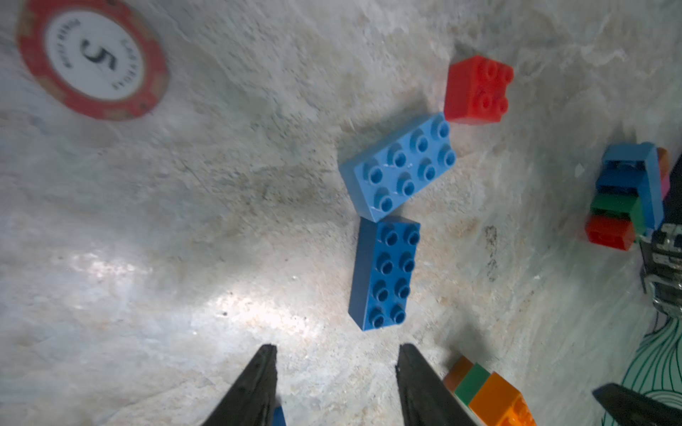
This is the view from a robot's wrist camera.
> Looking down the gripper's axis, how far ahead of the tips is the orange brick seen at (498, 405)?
Around 0.032 metres.
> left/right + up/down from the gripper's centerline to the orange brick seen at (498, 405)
Right 0.115 metres; down 0.100 metres.
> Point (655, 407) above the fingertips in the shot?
No.
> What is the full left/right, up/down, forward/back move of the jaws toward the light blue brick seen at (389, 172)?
Right 0.028 metres; up 0.051 metres; forward 0.062 metres.
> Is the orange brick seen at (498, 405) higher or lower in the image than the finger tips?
Lower.
